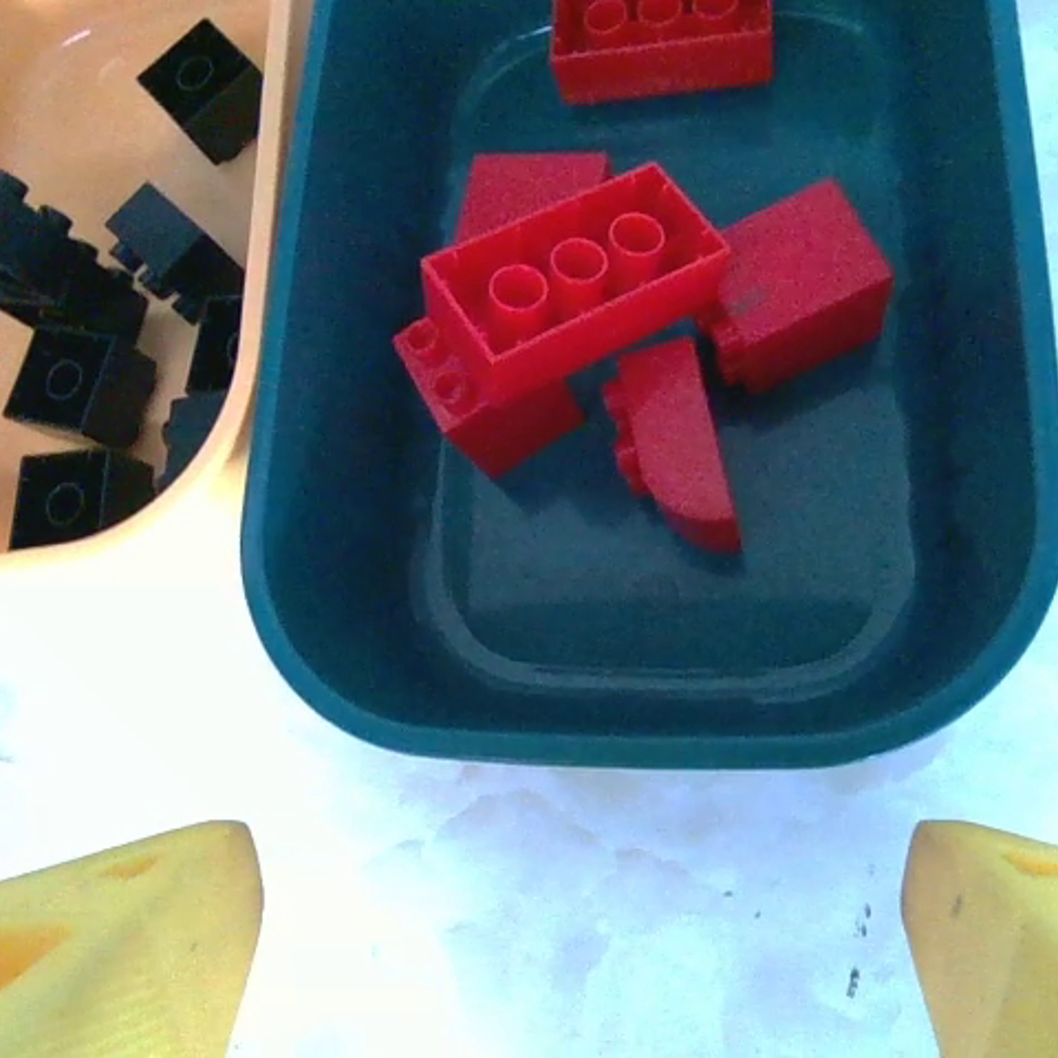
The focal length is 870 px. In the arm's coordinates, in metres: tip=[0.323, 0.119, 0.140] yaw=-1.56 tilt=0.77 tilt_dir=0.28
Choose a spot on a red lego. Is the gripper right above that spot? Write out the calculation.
Red lego: pixel (618, 49)
Going straight down, the gripper lands at: (708, 826)
Offset right in the image ~ -0.013 m
Offset up in the image ~ 0.212 m
Image right, in the arm's axes = (cos(yaw), sin(yaw)) = (cos(-1.56), sin(-1.56)) = (0.011, -1.000)
Image up, in the arm's axes = (-sin(yaw), cos(yaw)) = (1.000, 0.011)
Move = offset right * image right + offset up * image up = -0.013 * (0.011, -1.000) + 0.212 * (1.000, 0.011) = (0.212, 0.015) m
New position = tip + move = (0.323, 0.119) + (0.212, 0.015) = (0.535, 0.134) m
Length of the move = sqrt(0.212**2 + 0.015**2) = 0.213 m
Lined up (within 0.02 m)? 0.213 >= 0.02, so no
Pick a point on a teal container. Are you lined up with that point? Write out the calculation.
Teal container: pixel (457, 616)
Going straight down, the gripper lands at: (708, 826)
Offset right in the image ~ -0.065 m
Offset up in the image ~ 0.055 m
Image right, in the arm's axes = (cos(yaw), sin(yaw)) = (cos(-1.56), sin(-1.56)) = (0.011, -1.000)
Image up, in the arm's axes = (-sin(yaw), cos(yaw)) = (1.000, 0.011)
Move = offset right * image right + offset up * image up = -0.065 * (0.011, -1.000) + 0.055 * (1.000, 0.011) = (0.054, 0.066) m
New position = tip + move = (0.323, 0.119) + (0.054, 0.066) = (0.377, 0.185) m
Length of the move = sqrt(0.054**2 + 0.066**2) = 0.085 m
Lined up (within 0.02 m)? 0.085 >= 0.02, so no
